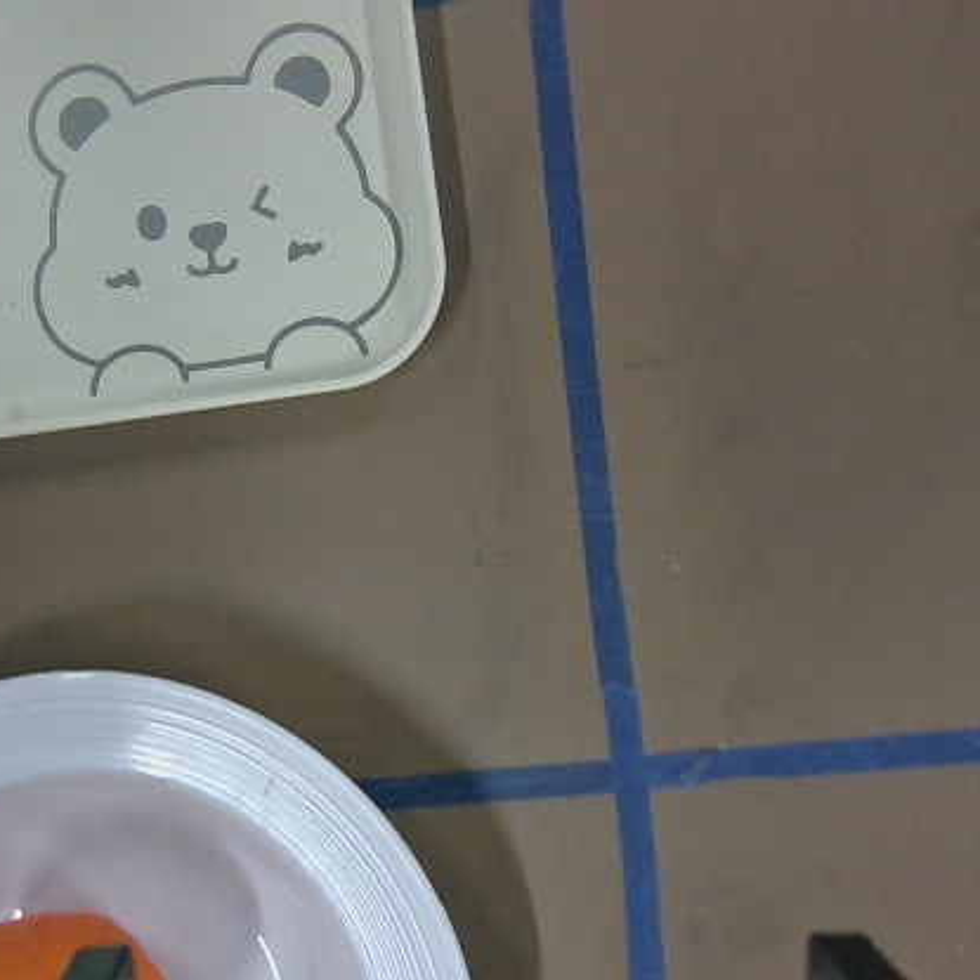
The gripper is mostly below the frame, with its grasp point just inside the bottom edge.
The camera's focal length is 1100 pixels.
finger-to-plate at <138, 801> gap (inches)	7.4
